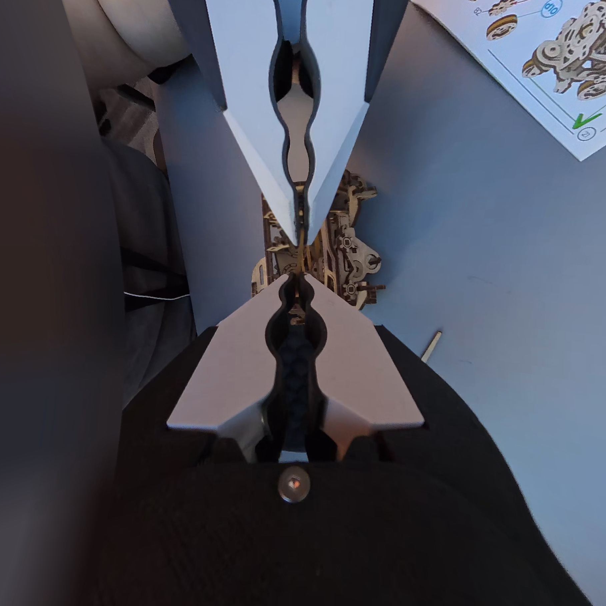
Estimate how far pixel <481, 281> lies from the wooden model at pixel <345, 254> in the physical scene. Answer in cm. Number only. 8.4
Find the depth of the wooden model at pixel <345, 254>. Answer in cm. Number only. 17.1
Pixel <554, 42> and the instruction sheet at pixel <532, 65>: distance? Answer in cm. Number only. 1.1
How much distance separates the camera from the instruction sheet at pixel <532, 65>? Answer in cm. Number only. 14.4
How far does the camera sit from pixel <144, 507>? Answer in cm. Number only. 4.7
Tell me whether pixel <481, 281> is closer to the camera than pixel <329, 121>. No.
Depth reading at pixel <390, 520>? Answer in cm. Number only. 4.7
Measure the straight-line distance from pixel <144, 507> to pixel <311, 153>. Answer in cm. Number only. 13.0
